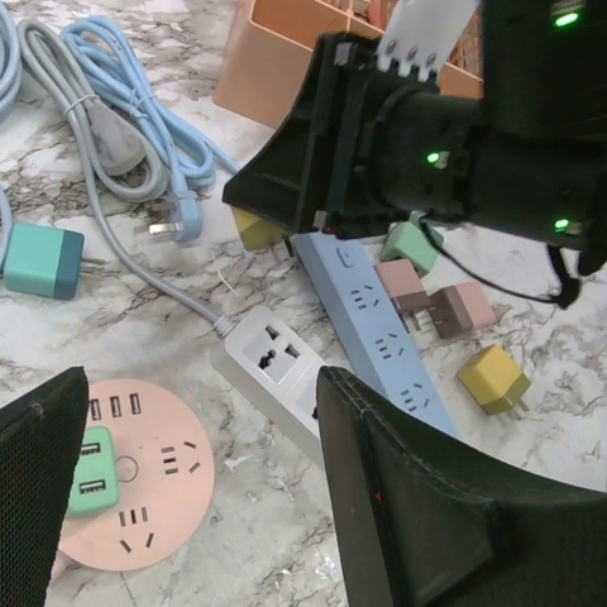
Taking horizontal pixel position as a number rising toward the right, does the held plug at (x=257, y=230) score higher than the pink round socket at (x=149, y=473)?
yes
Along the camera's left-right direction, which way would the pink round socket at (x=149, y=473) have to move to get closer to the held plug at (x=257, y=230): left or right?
right
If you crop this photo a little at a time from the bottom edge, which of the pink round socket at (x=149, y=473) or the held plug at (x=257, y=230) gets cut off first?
the pink round socket
